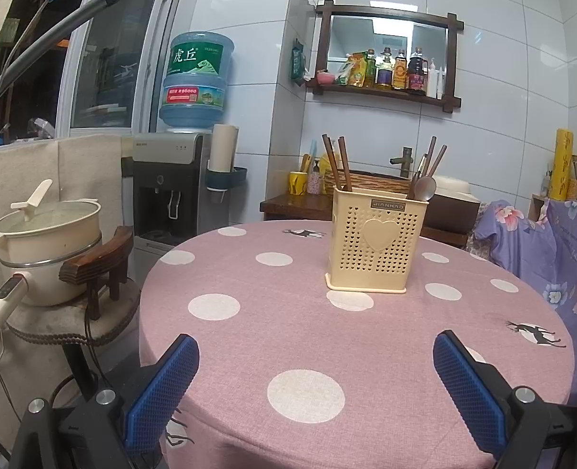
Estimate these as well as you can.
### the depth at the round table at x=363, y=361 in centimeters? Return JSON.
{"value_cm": 28.4}

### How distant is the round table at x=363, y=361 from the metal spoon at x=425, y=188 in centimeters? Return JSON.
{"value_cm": 27.3}

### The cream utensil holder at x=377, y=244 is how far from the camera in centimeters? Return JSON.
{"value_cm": 42.3}

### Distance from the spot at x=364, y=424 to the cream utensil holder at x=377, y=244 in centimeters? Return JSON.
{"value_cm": 27.5}

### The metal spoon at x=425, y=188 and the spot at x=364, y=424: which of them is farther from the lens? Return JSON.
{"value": "metal spoon at x=425, y=188"}

